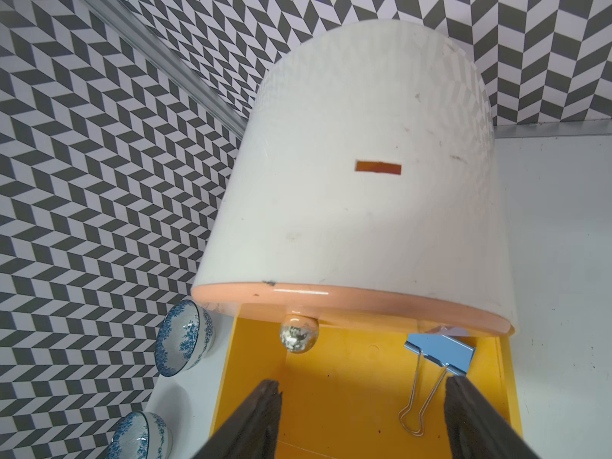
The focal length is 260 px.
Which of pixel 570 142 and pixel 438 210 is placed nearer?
pixel 438 210

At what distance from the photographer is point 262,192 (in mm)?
135

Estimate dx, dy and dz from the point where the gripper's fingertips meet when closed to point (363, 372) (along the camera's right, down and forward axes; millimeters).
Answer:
(36, 67, 132)

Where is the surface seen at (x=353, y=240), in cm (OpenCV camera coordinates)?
(2.1, 0.4, 10.6)

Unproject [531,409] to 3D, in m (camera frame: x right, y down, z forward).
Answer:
(0.216, 0.161, 0.215)

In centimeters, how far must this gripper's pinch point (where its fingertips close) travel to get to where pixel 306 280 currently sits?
4.0

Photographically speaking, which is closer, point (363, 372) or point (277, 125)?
point (277, 125)

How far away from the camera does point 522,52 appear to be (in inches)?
9.95

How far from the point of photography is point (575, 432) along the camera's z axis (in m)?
0.194

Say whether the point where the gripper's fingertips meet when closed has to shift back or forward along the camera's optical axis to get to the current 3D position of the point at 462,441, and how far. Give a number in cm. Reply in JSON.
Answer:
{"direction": "back", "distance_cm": 2.2}

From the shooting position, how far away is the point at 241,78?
49.7 cm

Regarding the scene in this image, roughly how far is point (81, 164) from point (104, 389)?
1.319 ft

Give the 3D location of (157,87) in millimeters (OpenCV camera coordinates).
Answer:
(-274, -250, 533)

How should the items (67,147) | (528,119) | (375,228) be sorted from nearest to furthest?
(375,228)
(528,119)
(67,147)

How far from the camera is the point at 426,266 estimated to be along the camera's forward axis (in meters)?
0.101

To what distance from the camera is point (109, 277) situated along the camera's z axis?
1.737ft

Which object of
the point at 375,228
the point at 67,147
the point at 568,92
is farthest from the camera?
the point at 67,147

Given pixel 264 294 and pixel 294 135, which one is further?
pixel 294 135

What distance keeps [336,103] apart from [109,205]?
520 mm

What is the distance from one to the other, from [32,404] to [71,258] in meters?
0.236

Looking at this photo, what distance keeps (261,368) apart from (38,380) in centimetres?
48.2

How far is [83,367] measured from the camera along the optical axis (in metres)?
0.526

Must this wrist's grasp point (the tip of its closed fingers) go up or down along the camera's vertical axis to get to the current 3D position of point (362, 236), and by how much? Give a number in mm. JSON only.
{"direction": "up", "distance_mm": 50}

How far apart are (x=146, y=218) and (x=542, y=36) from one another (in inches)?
25.72

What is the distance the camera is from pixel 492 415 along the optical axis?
6.2 cm

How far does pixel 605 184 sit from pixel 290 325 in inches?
14.40

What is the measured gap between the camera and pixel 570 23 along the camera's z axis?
21.7 cm
